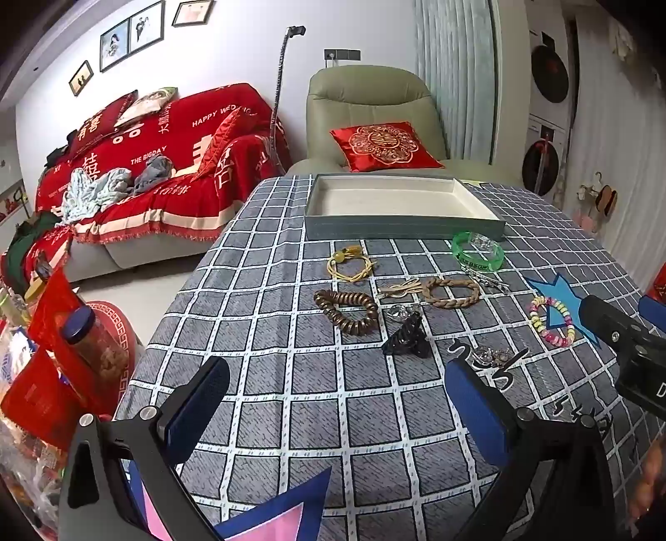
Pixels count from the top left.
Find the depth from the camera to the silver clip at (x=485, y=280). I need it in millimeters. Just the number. 259
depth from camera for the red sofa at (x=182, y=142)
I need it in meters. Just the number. 1.22
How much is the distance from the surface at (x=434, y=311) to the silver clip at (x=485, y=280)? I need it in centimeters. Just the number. 9
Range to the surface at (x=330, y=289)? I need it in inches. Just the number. 10
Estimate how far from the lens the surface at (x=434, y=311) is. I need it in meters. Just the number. 0.23
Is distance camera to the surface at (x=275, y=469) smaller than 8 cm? nope
